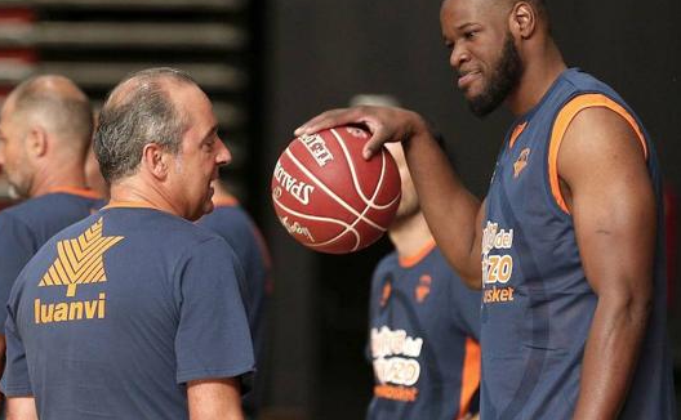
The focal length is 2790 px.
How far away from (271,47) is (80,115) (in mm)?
9551

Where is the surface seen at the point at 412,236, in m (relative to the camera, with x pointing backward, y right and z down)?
(-9.33, 0.24, 0.09)

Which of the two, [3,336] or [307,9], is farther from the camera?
[307,9]

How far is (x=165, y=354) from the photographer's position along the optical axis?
616cm

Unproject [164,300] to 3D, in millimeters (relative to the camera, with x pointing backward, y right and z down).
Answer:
(-6118, -386, 199)

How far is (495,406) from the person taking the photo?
22.8ft

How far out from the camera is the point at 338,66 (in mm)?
18591

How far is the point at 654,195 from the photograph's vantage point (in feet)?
21.1

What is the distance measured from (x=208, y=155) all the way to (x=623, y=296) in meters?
1.05

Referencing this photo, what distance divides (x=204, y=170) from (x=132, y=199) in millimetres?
183

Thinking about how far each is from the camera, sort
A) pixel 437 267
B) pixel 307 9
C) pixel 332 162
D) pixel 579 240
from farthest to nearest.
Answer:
pixel 307 9
pixel 437 267
pixel 332 162
pixel 579 240

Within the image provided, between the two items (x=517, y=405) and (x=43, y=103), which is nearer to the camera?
(x=517, y=405)

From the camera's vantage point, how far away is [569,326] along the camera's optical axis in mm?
6566

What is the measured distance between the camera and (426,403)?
878cm

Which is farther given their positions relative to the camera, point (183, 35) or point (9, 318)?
point (183, 35)

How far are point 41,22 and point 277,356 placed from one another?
2948 millimetres

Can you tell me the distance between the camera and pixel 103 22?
19.5 metres

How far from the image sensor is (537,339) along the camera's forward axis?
21.9 feet

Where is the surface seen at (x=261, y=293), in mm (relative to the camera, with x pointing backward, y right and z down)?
(-11086, -315, 331)

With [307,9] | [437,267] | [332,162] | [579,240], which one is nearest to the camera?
[579,240]

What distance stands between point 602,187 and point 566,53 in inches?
485

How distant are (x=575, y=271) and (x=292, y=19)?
39.9ft

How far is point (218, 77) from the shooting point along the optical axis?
1901cm
